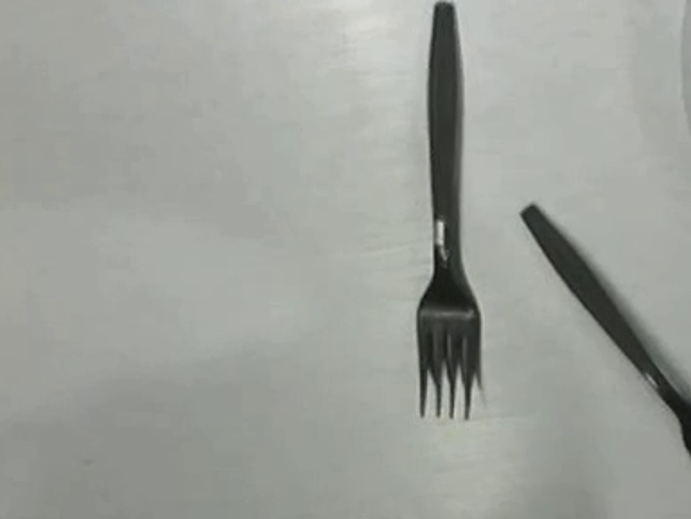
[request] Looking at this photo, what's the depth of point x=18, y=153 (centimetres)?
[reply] 60.6 cm.
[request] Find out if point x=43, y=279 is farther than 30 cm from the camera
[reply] Yes.
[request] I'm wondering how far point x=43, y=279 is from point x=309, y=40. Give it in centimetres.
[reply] 17.3 cm.
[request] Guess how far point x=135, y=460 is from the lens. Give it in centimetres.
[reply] 65.1 cm.
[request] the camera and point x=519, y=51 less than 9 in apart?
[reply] No.
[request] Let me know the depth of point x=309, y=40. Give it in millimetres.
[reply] 553 mm.
